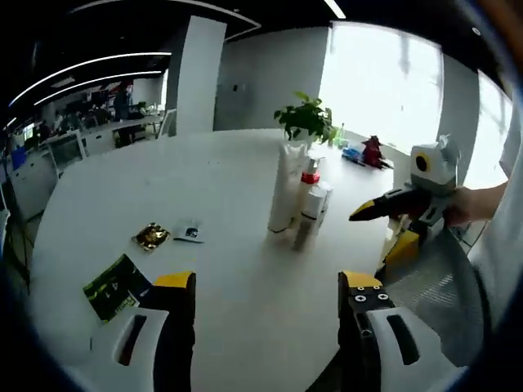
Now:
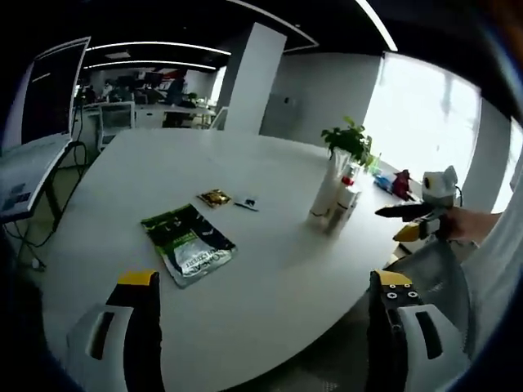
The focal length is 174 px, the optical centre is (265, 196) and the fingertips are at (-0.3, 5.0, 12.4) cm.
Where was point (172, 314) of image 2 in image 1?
out of view
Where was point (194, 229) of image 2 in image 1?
[132, 290]
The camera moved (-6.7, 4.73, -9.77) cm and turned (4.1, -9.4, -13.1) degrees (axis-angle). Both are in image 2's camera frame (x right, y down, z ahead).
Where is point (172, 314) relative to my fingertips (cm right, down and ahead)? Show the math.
Match in image 1: out of view, so can't triangulate
Depth by eye ≈ 15.1 cm
Right of the camera ≈ -11.3 cm
Down from the camera ≈ 14.4 cm
Offset = (right, down, depth) - fingertips = (-11.3, 14.4, 15.1) - (-0.3, 5.0, 12.4) = (-11.0, 9.4, 2.7) cm
If I closed now, would that point be between the fingertips? no
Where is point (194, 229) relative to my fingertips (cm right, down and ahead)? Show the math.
Match in image 1: (132, 290)
Lens distortion: too large to triangulate
Depth by eye ≈ 29.2 cm
Right of the camera ≈ -12.7 cm
Down from the camera ≈ 6.0 cm
Offset = (right, down, depth) - fingertips = (-12.7, 6.0, 29.2) - (-0.3, 5.0, 12.4) = (-12.4, 1.0, 16.8) cm
If I closed now, would that point be between the fingertips? no
